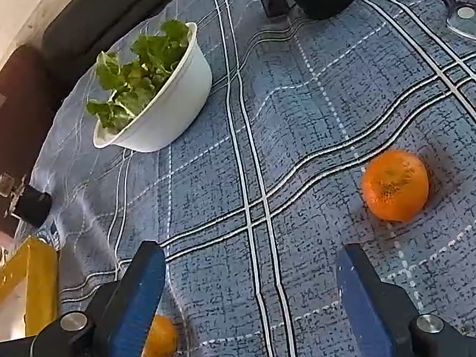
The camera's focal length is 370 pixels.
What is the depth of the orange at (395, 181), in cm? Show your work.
True span ≈ 3.5 cm
Edges: (395, 148), (395, 221)
Apparent span = 221 − 148 = 73 px
Depth = focal length × true span / apparent span = 370 × 3.5 / 73 = 17.7 cm
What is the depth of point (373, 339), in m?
0.082
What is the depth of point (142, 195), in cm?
34.2
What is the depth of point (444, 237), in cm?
15.4
